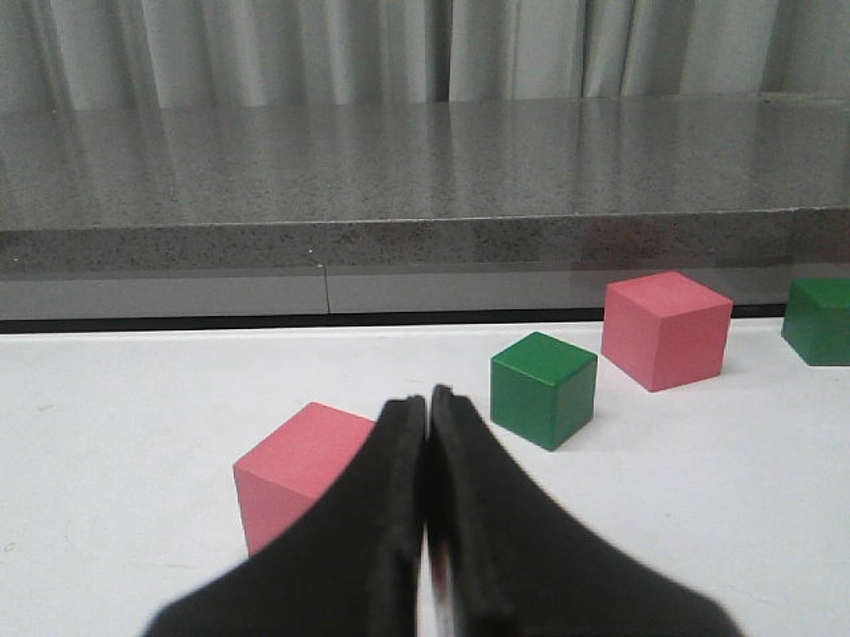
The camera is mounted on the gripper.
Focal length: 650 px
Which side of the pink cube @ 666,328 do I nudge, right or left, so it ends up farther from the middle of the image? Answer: Left.
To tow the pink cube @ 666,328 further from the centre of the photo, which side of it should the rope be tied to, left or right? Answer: Right.
